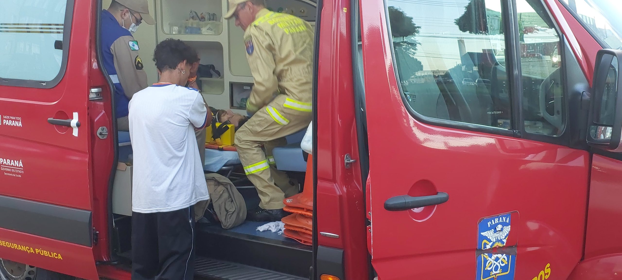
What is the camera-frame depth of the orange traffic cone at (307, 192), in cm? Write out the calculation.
Edge pixels: (307, 154), (298, 214)
Physical span parallel to the image plane ~ 32.8 cm
Span in the image = sqrt((307 - 298)**2 + (214 - 154)**2) = 61 px
Focal length ~ 520 px
Distance from the camera = focal length * physical span / span in the image = 520 * 32.8 / 61 = 279.6 cm
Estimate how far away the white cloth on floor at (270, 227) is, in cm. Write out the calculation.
Edge pixels: (256, 227), (283, 231)
Physical span parallel to the image plane ~ 16.0 cm
Span in the image = sqrt((283 - 256)**2 + (231 - 227)**2) = 27 px
Distance from the camera = focal length * physical span / span in the image = 520 * 16.0 / 27 = 308.1 cm
